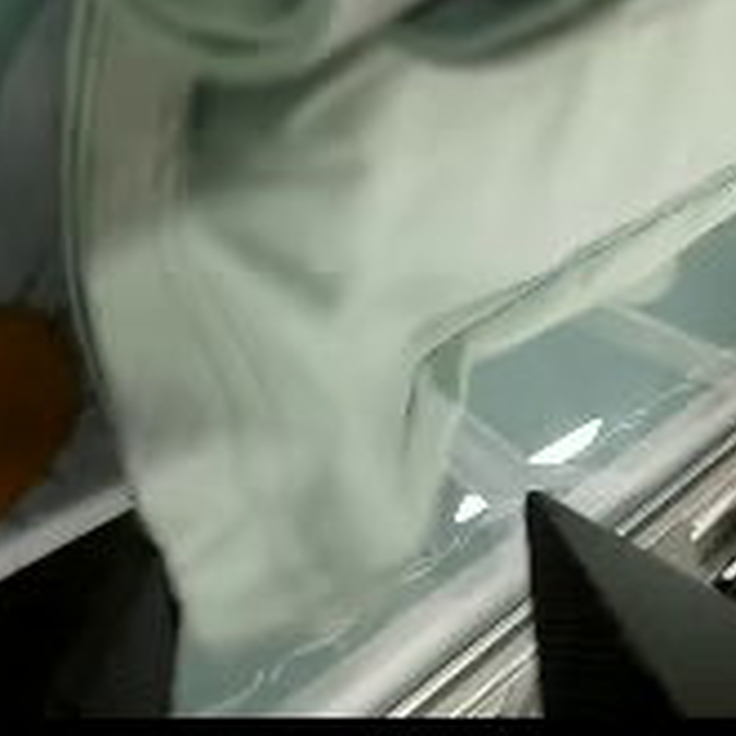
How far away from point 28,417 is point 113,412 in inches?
0.56

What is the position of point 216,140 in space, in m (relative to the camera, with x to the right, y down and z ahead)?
(-0.019, -0.029, 0.137)

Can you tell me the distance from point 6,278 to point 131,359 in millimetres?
27

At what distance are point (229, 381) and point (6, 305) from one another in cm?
4.7

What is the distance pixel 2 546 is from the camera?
153 mm

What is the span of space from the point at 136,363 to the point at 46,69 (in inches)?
1.91

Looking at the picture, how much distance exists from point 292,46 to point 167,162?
0.022 meters

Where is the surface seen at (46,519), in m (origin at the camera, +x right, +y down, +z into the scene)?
(-0.047, 0.022, 0.157)

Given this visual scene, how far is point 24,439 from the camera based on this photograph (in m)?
0.144

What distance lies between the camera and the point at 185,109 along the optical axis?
0.130 m

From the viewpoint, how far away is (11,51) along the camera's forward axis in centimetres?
11.0

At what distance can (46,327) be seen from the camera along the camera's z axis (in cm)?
13.5

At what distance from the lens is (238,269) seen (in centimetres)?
15.5

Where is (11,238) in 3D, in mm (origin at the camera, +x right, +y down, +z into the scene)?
(-41, -15, 123)

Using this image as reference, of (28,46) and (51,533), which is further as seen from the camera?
(51,533)

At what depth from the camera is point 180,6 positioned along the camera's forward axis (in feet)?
0.396

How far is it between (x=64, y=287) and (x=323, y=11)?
0.048 m

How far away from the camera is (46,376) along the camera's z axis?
14.0 centimetres

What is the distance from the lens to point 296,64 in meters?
0.139

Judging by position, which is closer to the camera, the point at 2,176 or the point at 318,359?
the point at 2,176
